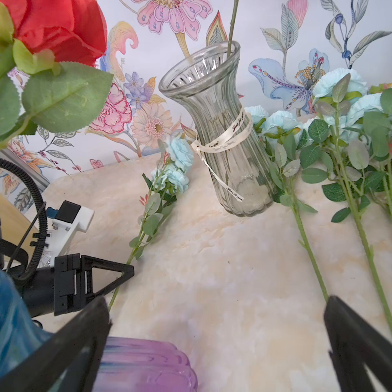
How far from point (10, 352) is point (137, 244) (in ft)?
0.981

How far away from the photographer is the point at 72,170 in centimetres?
76.7

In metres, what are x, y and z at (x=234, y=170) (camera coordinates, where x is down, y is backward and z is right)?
(-0.031, -0.285, 0.052)

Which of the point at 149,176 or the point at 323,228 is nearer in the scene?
the point at 323,228

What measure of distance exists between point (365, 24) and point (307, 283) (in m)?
0.389

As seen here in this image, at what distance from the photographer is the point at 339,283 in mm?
237

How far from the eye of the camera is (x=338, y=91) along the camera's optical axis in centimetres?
29.8

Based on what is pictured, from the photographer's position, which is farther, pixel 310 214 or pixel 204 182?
pixel 204 182

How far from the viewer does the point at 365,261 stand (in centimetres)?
23.7

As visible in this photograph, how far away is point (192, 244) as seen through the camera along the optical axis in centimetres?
36.9

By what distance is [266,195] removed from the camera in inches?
12.50

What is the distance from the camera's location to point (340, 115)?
1.021 ft

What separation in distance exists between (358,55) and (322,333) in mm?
417

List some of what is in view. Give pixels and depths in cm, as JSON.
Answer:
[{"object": "vase", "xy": [144, 366], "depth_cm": 19.5}]

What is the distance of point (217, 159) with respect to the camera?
0.280m

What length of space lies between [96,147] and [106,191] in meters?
0.138

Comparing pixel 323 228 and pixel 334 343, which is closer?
pixel 334 343

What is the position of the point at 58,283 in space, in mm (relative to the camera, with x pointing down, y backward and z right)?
(100, -294, -169)
